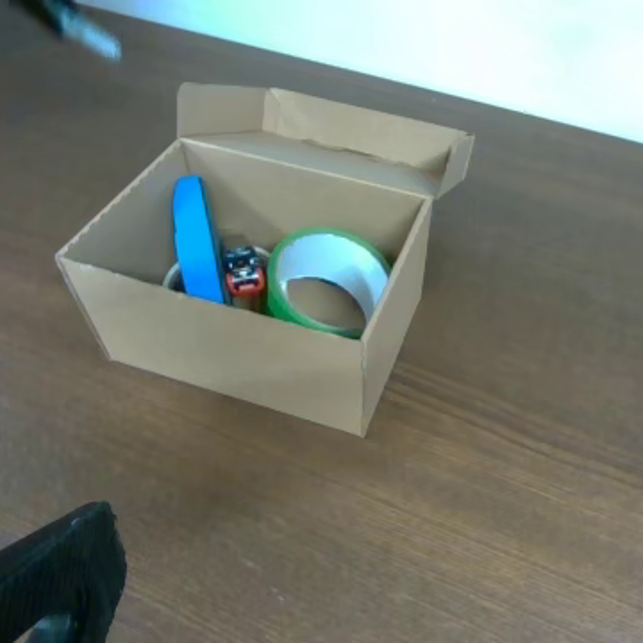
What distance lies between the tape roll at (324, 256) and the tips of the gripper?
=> 340 millimeters
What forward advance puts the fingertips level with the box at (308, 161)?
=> 371 millimeters
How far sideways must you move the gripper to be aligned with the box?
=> left 74 millimeters
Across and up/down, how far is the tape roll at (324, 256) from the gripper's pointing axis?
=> left 60 millimeters / down 61 millimeters
